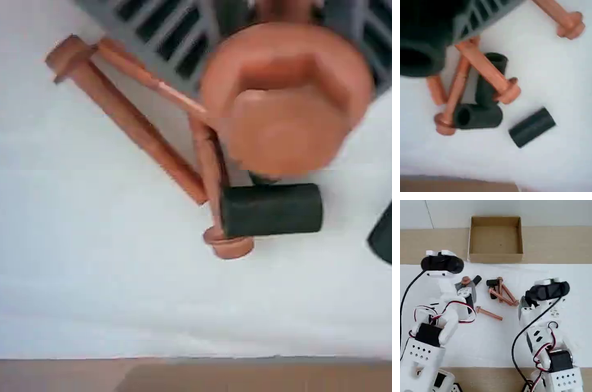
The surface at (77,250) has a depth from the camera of 20.9 centimeters.
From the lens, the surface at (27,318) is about 21.6 centimeters away.
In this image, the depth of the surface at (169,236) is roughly 20.7 centimeters.
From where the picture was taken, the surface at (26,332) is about 21.7 centimeters away.
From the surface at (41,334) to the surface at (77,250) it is 5.7 centimeters.
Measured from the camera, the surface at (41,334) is 21.7 centimeters away.
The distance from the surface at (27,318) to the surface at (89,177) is 9.4 centimeters.
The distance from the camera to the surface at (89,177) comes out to 19.8 centimeters.
